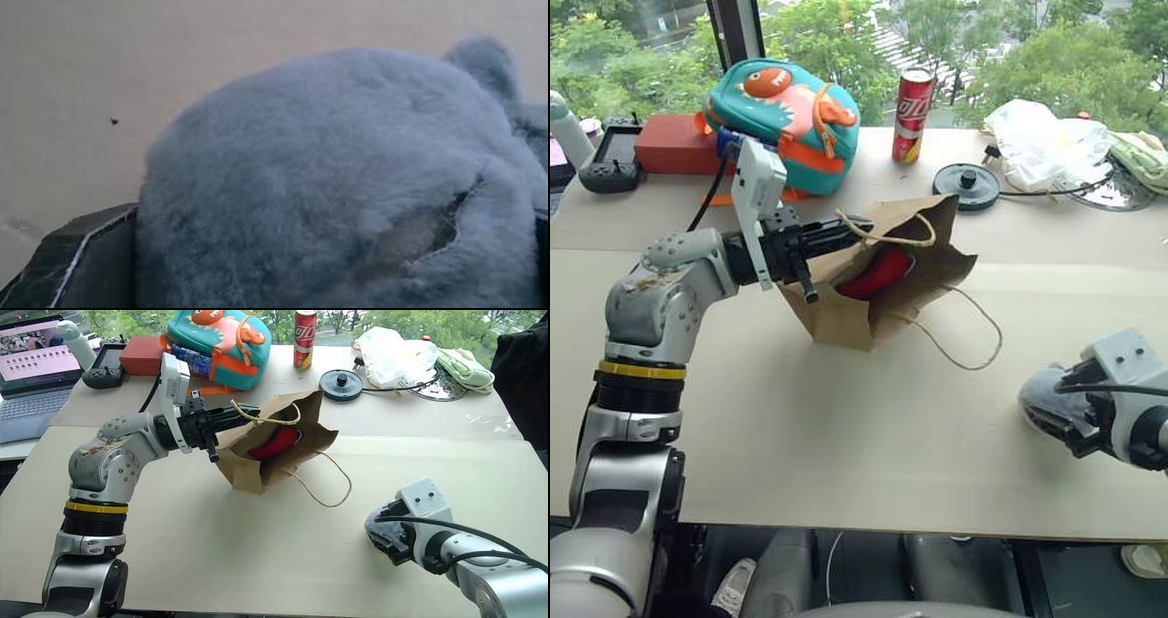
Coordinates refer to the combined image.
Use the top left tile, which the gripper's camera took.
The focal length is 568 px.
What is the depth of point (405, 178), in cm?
8.1
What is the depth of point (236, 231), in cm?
8.1
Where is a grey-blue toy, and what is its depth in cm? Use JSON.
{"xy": [339, 262], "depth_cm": 7.8}
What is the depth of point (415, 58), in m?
0.10
